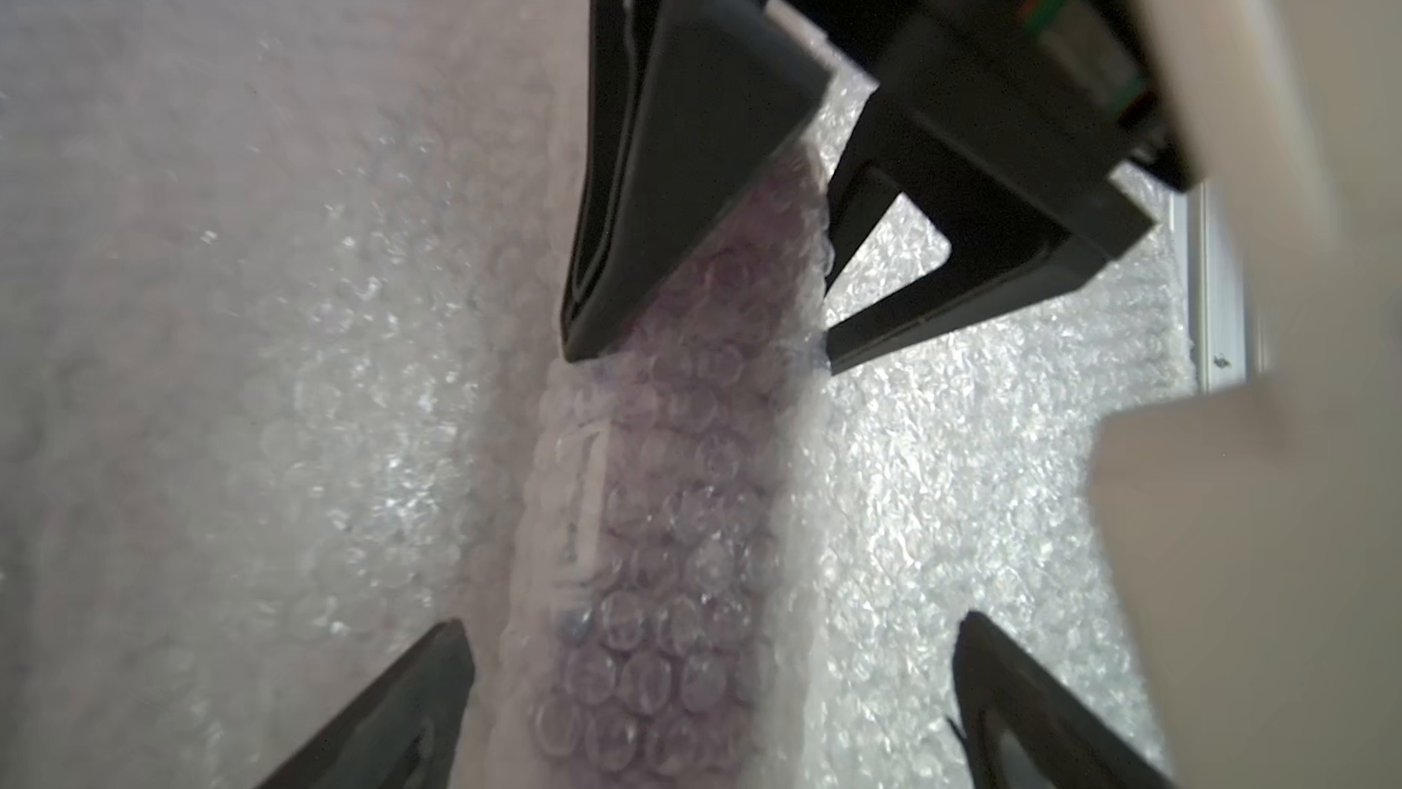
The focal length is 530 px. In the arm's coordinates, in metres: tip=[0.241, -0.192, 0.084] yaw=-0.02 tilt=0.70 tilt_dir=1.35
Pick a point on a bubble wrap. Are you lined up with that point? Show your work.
Bubble wrap: pixel (652, 640)
Going straight down, the gripper lands at: (696, 612)
Gap right in the image ≈ -0.009 m
Gap up in the image ≈ -0.005 m
Image right, in the arm's axes = (cos(yaw), sin(yaw)) = (cos(-0.02), sin(-0.02)) = (1.000, -0.020)
Image up, in the arm's axes = (-sin(yaw), cos(yaw)) = (0.020, 1.000)
Move = gap right * image right + gap up * image up = -0.009 * (1.000, -0.020) + (-0.005) * (0.020, 1.000) = (-0.009, -0.005) m
Goal = tip + move = (0.241, -0.192) + (-0.009, -0.005) = (0.232, -0.197) m
Length of the move = sqrt((-0.009)^2 + (-0.005)^2) = 0.010 m
Lined up (within 0.02 m)? 0.010 < 0.02, so yes
